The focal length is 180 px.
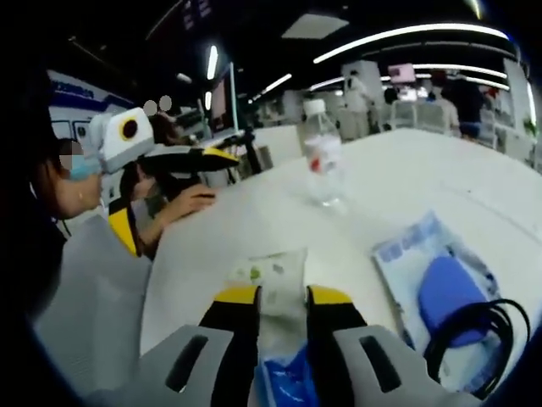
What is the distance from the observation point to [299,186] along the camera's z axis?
408 mm

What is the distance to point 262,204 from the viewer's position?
0.379m

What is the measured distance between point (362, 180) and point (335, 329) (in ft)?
1.152

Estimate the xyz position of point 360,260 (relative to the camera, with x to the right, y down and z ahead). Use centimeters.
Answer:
(9.3, 6.2, 18.7)

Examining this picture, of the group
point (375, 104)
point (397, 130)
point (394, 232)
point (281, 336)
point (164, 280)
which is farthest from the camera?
point (375, 104)

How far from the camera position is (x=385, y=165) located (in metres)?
0.389

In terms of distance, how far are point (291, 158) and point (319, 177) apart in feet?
5.995

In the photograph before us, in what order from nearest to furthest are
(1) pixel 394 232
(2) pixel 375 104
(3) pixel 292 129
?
(1) pixel 394 232, (3) pixel 292 129, (2) pixel 375 104

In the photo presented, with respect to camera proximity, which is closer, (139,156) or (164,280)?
(139,156)

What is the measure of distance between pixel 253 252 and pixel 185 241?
17.2 centimetres

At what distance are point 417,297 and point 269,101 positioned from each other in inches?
220.78

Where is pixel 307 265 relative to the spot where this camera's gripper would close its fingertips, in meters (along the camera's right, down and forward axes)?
(0.022, 0.014, 0.078)

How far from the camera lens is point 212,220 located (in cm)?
37.5

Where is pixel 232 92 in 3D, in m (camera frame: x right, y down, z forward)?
(-0.143, -0.347, 0.455)

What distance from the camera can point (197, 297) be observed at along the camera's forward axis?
19.7 cm

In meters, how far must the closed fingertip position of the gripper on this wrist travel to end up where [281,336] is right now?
0.064

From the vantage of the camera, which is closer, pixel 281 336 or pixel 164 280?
pixel 281 336

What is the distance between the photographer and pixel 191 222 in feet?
1.307

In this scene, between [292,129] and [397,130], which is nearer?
[397,130]

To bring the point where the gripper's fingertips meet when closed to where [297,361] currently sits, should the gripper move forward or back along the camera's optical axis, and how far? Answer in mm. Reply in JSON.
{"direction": "back", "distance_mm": 35}

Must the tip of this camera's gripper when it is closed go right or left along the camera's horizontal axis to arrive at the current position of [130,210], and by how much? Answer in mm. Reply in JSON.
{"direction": "left", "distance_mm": 148}

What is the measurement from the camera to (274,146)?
1.943 meters

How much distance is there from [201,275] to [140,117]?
0.751 ft

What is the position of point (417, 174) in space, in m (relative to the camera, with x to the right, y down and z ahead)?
(0.309, -0.074, 0.314)

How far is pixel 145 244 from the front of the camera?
0.376 meters

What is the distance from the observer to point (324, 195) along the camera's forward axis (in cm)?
29.9

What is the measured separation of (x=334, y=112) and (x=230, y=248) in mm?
4849
